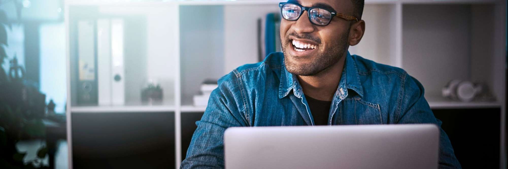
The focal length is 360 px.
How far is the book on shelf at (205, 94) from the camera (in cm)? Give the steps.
Opposite edges: (213, 78), (196, 106)
True span ≈ 19.0 cm
Span in the image = √((213 − 196)² + (106 − 78)²) = 33 px
Distance = focal length × true span / span in the image = 360 × 19.0 / 33 = 207.3 cm
